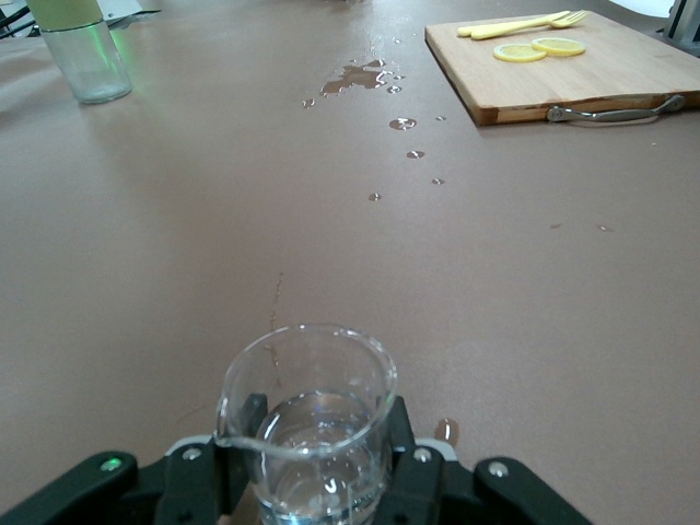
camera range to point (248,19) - 85.4 centimeters.
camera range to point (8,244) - 30.1 centimeters.
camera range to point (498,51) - 48.0 centimeters.
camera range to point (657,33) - 52.6 centimeters.
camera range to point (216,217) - 30.6 centimeters.
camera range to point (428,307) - 22.2 centimeters.
